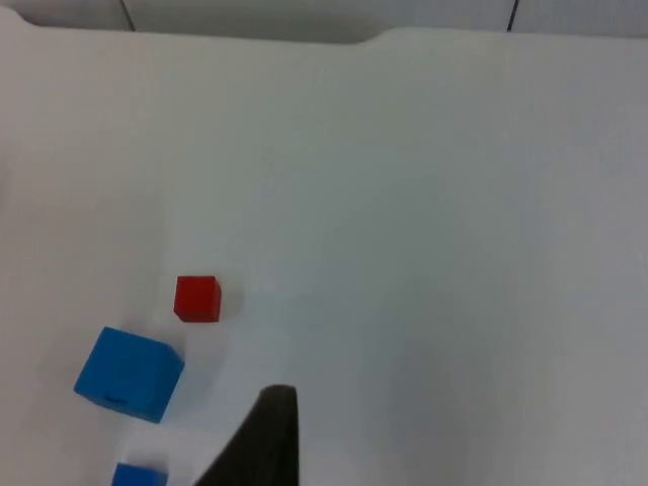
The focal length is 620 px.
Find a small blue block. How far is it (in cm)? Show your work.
Position in the image: (132, 372)
Edge pixels: (90, 356), (172, 391)
Span in the image = sqrt((172 - 90)^2 + (391 - 356)^2) = 89 px
Physical span ≈ 6.6 cm
Depth = focal length * physical span / span in the image = 620 * 6.6 / 89 = 46.0 cm
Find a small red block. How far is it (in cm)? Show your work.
Position in the image: (196, 304)
Edge pixels: (197, 276), (197, 322)
Span in the image = 322 - 276 = 46 px
Physical span ≈ 3.7 cm
Depth = focal length * physical span / span in the image = 620 * 3.7 / 46 = 49.9 cm
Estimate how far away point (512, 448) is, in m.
0.454
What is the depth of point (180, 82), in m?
0.632
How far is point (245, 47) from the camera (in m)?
0.655
